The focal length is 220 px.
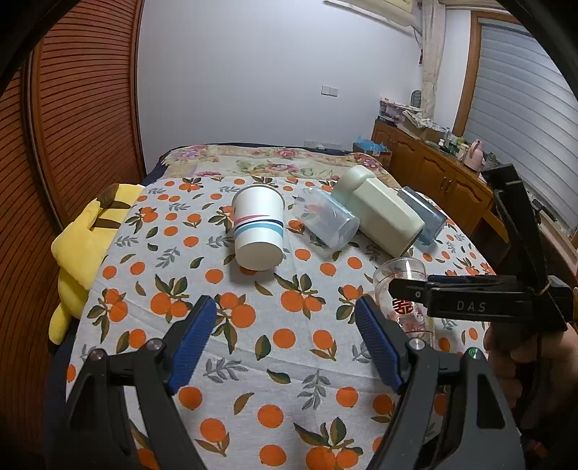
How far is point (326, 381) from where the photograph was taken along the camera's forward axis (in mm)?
165

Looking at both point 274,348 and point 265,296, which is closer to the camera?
point 274,348

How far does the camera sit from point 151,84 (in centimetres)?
136.5

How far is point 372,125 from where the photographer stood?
2.109 m

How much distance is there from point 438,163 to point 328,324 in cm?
174.1

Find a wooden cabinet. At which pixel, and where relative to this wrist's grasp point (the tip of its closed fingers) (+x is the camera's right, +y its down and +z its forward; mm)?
(434, 170), offset (1152, -582, 1270)

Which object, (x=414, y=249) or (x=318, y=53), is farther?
(x=318, y=53)

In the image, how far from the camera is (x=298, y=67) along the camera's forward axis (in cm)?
159.0

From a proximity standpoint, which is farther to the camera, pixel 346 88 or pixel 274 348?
pixel 346 88

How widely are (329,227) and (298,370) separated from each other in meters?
0.172

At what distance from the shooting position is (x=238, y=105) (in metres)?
1.755

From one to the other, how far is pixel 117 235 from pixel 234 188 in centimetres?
21.8

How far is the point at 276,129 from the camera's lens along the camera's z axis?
1.993 meters

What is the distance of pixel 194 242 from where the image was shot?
10.65 inches

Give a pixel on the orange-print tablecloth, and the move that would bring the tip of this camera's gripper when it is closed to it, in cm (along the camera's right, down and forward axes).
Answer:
[275,347], offset (-1.1, 6.3, 5.5)

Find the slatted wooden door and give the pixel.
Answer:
(72,109)

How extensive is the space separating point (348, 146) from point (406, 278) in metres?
2.393

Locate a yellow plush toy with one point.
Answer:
(83, 253)

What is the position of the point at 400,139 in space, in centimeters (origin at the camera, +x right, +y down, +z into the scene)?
(106.2, -94.1, 173.1)

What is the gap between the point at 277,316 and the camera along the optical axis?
0.212 meters

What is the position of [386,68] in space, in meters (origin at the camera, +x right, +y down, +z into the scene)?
(1.050, -1.811, 1.646)
